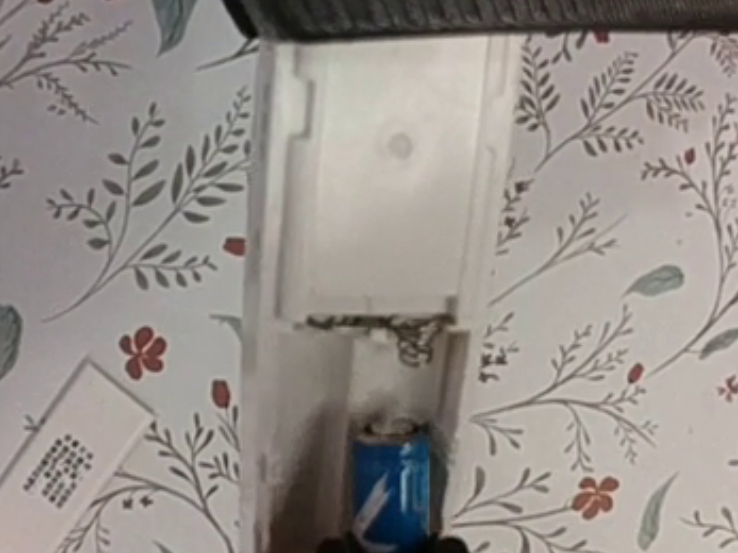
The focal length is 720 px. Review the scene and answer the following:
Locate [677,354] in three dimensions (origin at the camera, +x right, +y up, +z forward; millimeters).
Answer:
(117, -31, 259)

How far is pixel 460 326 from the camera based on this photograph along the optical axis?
3.58 inches

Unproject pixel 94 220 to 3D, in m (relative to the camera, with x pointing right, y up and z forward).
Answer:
(-0.092, 0.018, 0.232)

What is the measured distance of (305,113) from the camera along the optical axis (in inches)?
2.98

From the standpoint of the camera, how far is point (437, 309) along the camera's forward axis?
8.8 centimetres

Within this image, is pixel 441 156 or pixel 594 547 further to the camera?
pixel 594 547

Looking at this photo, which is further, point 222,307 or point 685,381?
point 685,381

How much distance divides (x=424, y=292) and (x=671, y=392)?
20.7cm

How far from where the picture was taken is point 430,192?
82 millimetres

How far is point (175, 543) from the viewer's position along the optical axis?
23.4cm

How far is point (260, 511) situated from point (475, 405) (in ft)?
0.528

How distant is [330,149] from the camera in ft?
0.254

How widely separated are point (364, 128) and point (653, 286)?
8.29 inches

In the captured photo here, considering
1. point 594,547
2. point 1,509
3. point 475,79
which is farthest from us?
point 594,547

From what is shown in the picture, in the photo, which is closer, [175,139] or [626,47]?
[175,139]

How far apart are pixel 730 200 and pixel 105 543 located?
0.873 ft

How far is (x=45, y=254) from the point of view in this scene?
0.754 feet

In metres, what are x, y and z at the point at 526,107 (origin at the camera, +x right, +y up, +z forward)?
(0.057, 0.061, 0.252)

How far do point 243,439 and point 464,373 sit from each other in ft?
0.100

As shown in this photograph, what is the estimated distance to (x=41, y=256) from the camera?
0.230 m

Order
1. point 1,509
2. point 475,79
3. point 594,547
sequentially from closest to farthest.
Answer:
point 475,79 → point 1,509 → point 594,547

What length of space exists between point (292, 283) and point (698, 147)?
0.232 metres

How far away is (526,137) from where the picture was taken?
252 millimetres
